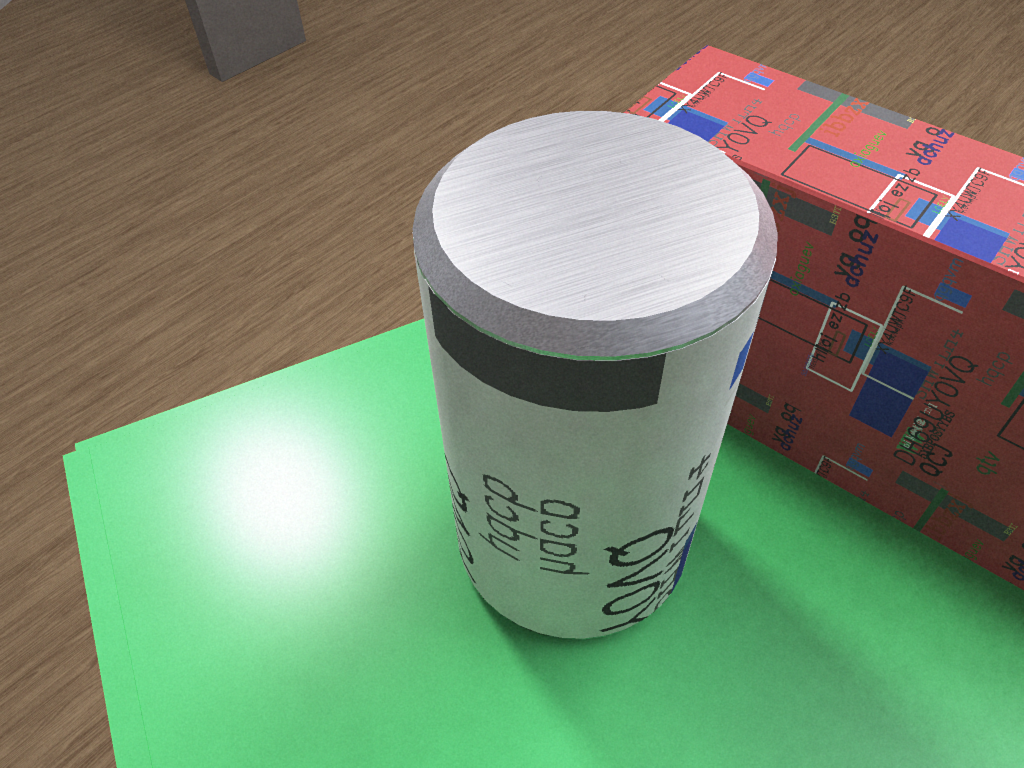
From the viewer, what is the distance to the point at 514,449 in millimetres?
158

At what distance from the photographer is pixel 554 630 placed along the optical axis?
21.7 cm

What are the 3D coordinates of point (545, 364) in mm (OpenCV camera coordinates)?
(5, -3, 136)

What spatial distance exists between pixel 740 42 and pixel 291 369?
9.621 ft

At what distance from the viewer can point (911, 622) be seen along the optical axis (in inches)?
8.88

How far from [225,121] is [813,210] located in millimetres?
2722

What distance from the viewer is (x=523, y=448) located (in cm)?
15.7

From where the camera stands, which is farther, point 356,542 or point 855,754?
point 356,542

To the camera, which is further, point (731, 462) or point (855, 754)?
point (731, 462)

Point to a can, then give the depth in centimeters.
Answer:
(586, 354), 13.2 centimeters

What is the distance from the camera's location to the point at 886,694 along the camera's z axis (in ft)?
0.701

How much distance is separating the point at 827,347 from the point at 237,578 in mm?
175

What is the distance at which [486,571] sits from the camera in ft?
0.693

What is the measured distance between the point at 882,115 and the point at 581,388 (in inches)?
5.12

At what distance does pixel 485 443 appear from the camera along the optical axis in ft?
0.536

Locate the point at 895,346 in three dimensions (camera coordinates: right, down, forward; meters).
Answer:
(0.094, -0.009, 0.206)

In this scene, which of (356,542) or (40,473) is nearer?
(356,542)

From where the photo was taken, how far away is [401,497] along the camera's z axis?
254 mm
